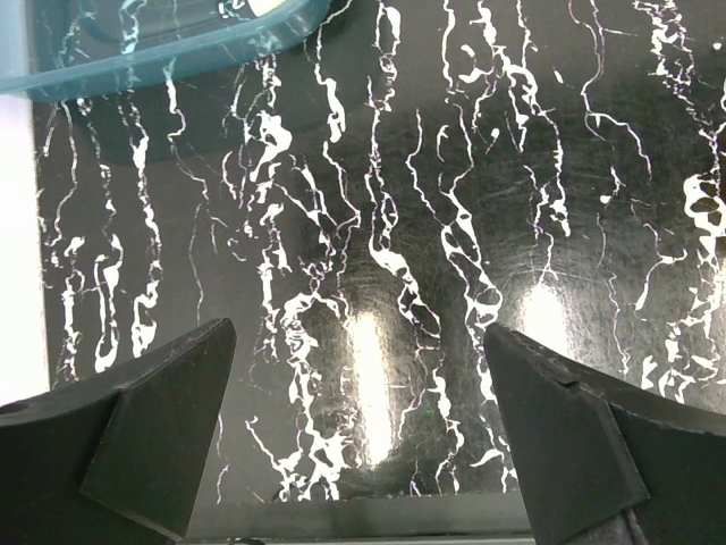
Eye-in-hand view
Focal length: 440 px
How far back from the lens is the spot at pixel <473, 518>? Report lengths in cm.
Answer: ~31.5 centimetres
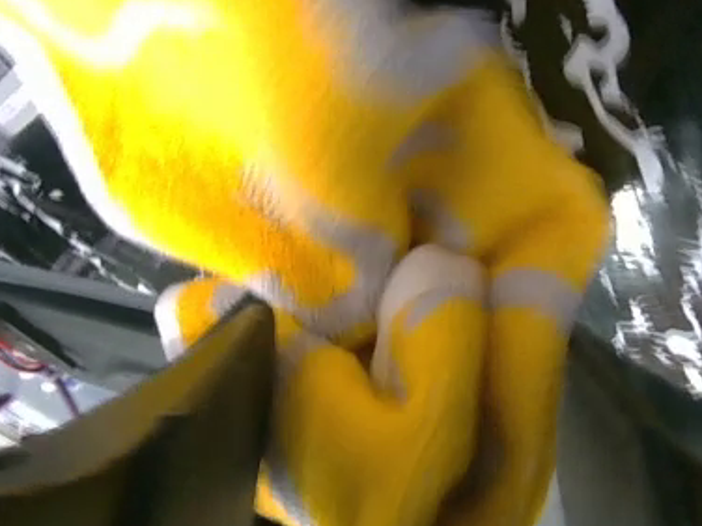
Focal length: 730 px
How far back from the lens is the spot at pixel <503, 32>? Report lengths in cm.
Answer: ~11.0 centimetres
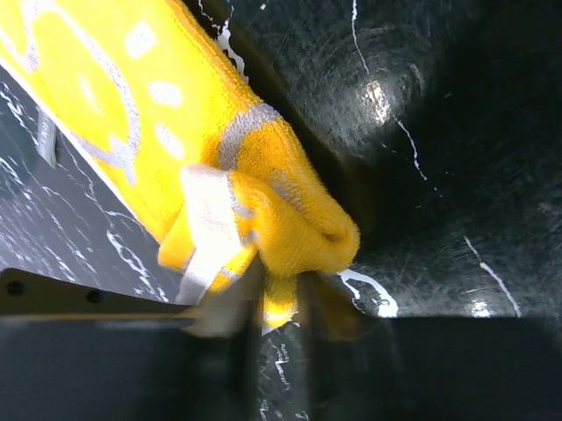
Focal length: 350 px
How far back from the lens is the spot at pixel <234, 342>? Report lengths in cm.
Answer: ~7.1 centimetres
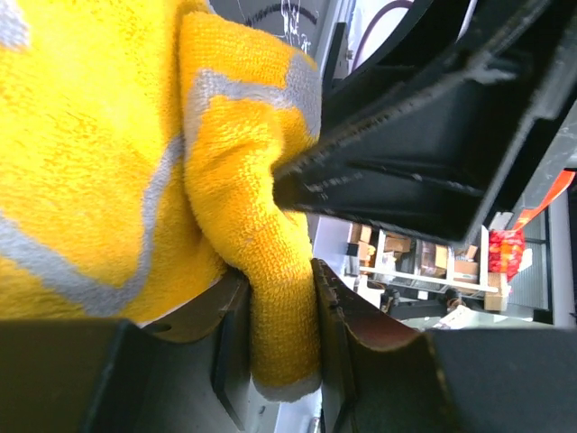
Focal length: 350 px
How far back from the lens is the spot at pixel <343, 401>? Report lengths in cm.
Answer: ~6.5 centimetres
